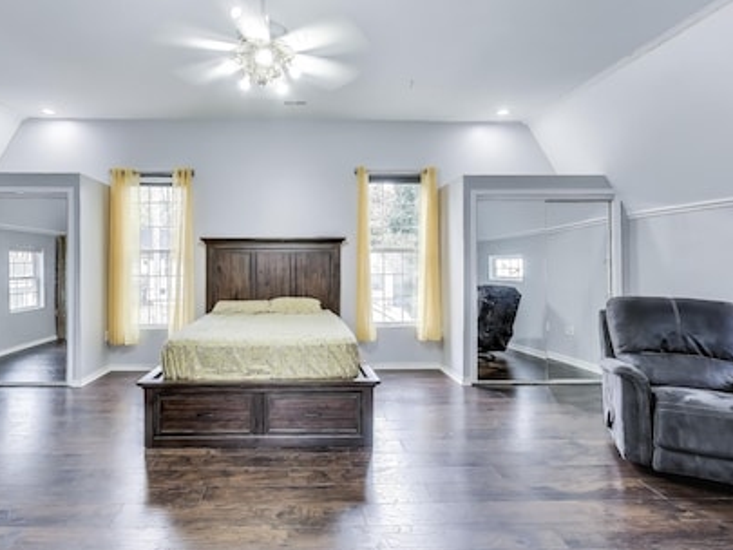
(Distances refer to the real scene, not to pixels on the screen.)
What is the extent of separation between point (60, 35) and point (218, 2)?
1325 millimetres

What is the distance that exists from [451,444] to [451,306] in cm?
226

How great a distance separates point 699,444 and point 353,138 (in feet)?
13.9

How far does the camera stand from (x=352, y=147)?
578cm

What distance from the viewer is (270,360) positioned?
11.1ft

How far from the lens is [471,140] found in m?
6.07

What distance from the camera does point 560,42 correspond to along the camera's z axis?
4.00 metres

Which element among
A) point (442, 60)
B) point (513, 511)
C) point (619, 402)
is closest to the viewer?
point (513, 511)

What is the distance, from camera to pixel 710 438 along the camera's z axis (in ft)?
9.91

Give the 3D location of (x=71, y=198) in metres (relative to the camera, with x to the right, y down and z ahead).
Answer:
(-2.98, -0.77, 4.57)

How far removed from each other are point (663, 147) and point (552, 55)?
1288 millimetres

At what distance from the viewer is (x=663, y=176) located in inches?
190

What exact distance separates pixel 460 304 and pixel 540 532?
9.99 ft

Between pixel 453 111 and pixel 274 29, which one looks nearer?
pixel 274 29

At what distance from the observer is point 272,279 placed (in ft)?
18.0

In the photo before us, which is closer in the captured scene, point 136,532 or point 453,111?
point 136,532

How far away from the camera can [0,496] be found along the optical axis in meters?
2.40

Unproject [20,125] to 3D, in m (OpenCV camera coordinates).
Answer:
(-4.04, -1.74, 5.20)

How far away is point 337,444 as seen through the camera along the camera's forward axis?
11.0 feet

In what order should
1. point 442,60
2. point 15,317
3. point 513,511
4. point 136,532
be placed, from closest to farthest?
point 136,532
point 513,511
point 442,60
point 15,317

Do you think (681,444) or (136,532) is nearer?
(136,532)

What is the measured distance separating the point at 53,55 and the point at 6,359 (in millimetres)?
3399

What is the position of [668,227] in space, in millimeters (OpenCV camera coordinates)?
(2743, -448, 5005)
